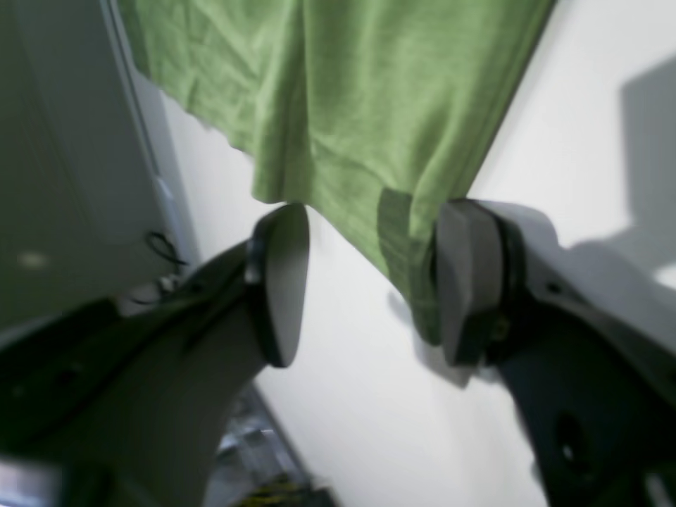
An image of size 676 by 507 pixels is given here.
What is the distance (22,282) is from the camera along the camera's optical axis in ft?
2.139

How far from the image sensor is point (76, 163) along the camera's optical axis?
604mm

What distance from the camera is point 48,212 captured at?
620 mm

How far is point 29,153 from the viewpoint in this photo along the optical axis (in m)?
0.566

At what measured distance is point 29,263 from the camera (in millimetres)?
643

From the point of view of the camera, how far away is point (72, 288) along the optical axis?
705 mm

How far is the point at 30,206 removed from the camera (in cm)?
60.2

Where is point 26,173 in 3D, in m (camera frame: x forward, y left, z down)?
(0.576, 0.423, -0.110)

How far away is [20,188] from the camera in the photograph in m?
0.583

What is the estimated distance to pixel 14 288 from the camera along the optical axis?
0.650 m
